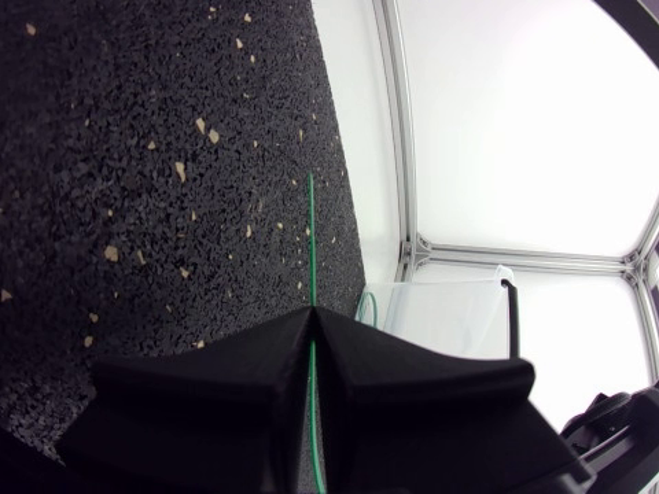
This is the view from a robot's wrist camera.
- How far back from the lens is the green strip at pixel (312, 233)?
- about 20.4 centimeters
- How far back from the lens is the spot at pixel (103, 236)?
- about 7.1 centimeters
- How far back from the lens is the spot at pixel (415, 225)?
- about 76.4 centimeters
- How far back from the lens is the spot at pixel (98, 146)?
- about 6.5 centimeters
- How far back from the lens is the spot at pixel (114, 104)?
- about 6.7 centimeters
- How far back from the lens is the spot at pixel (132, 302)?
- about 8.3 centimeters
